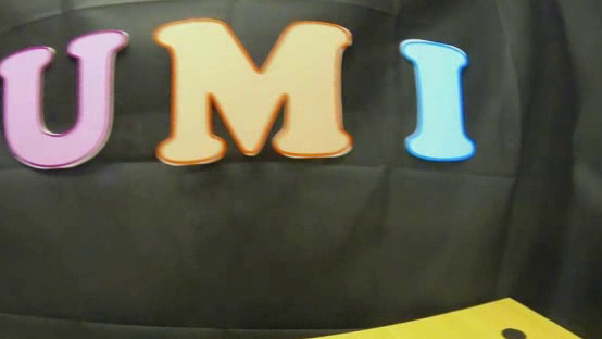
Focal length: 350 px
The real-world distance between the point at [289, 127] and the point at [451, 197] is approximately 35.5 centimeters.
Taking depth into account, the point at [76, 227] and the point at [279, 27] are 55.6 centimeters apart.
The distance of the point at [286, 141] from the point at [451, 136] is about 34.0 centimeters.
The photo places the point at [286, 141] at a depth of 60.1 centimeters.
